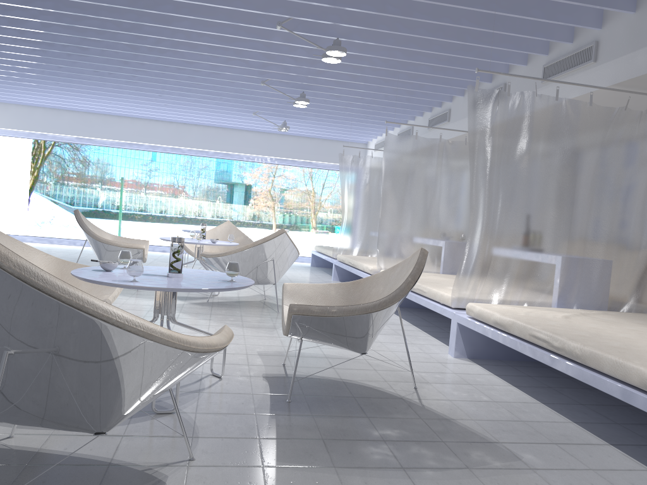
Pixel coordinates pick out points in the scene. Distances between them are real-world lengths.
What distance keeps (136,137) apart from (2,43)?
4.31 meters

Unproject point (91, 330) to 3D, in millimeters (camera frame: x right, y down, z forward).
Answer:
(-561, 213, 1353)

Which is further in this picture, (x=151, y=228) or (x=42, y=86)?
(x=151, y=228)

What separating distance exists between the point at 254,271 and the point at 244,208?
297 inches

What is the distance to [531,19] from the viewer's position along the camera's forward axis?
4.44m

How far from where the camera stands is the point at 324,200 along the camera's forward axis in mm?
12792

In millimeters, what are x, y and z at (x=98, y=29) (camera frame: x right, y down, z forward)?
(-2215, -2097, 5526)

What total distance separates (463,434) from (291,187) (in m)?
10.5

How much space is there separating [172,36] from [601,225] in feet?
13.4

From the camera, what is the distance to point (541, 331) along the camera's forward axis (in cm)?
285

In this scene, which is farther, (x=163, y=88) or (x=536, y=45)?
(x=163, y=88)

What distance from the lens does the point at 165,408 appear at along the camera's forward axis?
7.82 feet

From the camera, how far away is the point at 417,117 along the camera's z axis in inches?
322

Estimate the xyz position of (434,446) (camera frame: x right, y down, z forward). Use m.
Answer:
(0.44, 0.81, 2.23)

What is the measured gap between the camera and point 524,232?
154 inches

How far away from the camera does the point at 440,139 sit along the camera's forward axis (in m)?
6.09

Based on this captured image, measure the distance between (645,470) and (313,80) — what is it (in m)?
5.42

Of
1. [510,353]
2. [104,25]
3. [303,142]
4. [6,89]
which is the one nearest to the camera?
[510,353]

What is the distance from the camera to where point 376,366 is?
11.2 feet

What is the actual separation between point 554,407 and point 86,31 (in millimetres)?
5268

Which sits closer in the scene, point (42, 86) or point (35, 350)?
point (35, 350)

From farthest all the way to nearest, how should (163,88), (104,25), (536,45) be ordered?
(163,88)
(104,25)
(536,45)

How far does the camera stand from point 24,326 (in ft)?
4.37
